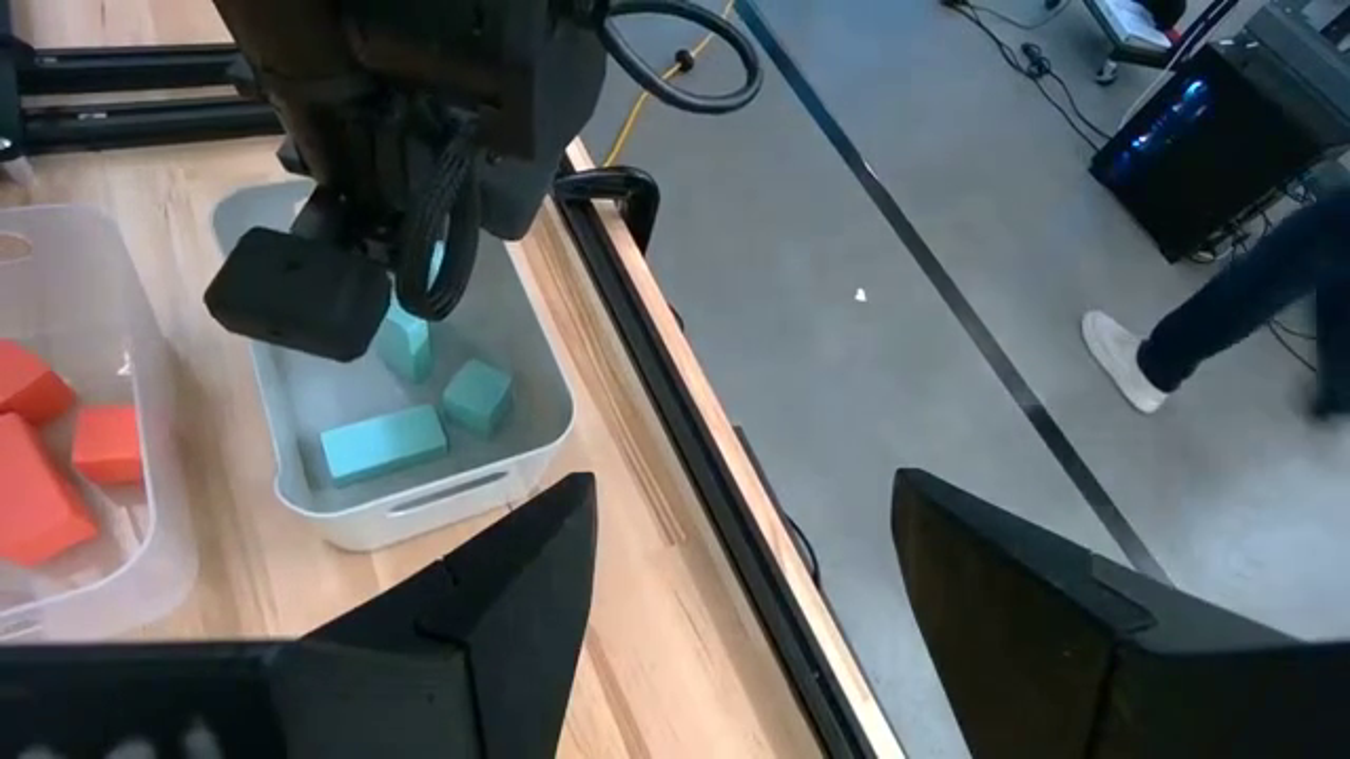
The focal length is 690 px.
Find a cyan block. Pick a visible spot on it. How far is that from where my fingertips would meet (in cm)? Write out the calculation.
Where the fingertips would meet: pixel (755, 498), depth ≈ 10.9 cm
Cyan block: pixel (387, 443), depth ≈ 37.6 cm
Ahead = object depth − fingertip depth = 37.6 − 10.9 = 26.7 cm
Right of the fingertips ≈ -17.7 cm
Down from the fingertips ≈ 1.6 cm
Total distance = √(ahead² + right² + down²) = √(26.7² + (-17.7)² + 1.6²) = 32.1 cm
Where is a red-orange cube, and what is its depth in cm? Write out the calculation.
Location: (106, 456)
Opposite edges: (107, 407), (107, 483)
Size in the image = 483 − 407 = 76 px
Actual size ≈ 3.7 cm
Depth = focal length × actual size ÷ size in the image = 690 × 3.7 ÷ 76 = 33.6 cm
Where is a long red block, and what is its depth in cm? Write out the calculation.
Location: (34, 391)
Opposite edges: (37, 357), (37, 424)
Size in the image = 424 − 357 = 67 px
Actual size ≈ 3.4 cm
Depth = focal length × actual size ÷ size in the image = 690 × 3.4 ÷ 67 = 35.0 cm
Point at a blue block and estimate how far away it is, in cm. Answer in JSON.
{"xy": [406, 340], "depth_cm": 37.5}
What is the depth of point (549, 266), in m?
0.491
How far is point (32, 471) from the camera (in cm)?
30.7
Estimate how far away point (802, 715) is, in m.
0.381
